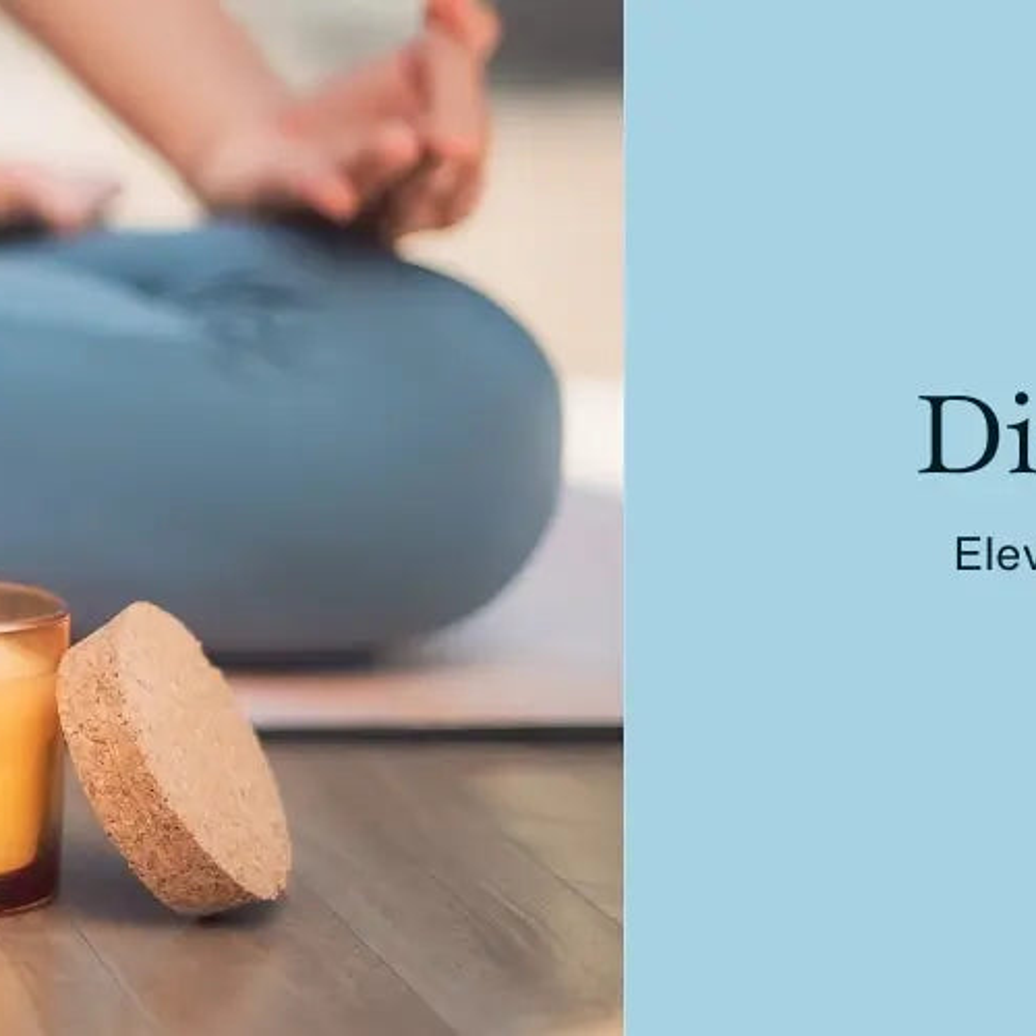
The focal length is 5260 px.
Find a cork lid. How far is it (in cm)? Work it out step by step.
Location: (170, 767)
Opposite edges: (104, 630), (243, 902)
Apparent span = sqrt((243 - 104)^2 + (902 - 630)^2) = 305 px
Physical span ≈ 7.1 cm
Depth = focal length * physical span / apparent span = 5260 * 7.1 / 305 = 122.4 cm
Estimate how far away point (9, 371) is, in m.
1.520
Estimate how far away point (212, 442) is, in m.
1.530
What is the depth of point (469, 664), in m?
1.558
